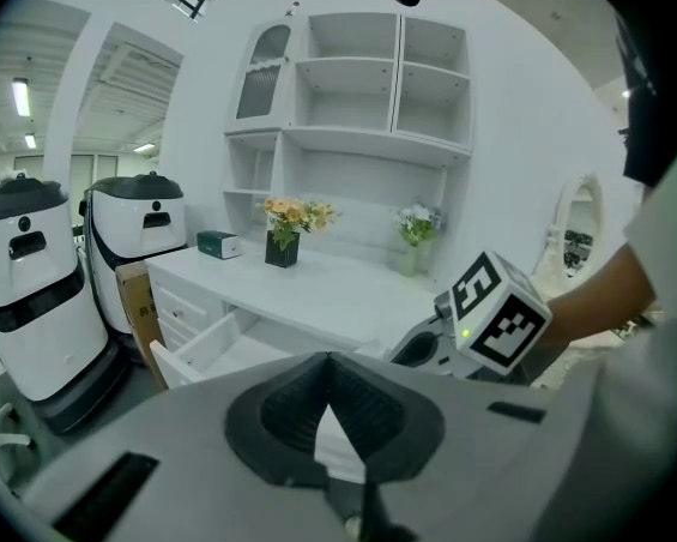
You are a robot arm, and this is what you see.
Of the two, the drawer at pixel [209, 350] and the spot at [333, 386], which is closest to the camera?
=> the spot at [333, 386]
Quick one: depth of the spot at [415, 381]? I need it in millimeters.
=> 70 mm
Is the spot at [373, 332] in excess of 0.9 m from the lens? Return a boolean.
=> false
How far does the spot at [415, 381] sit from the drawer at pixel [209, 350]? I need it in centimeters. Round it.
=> 42 cm
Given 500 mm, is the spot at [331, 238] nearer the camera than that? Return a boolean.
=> false
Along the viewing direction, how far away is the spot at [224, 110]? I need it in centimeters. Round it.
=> 77 cm
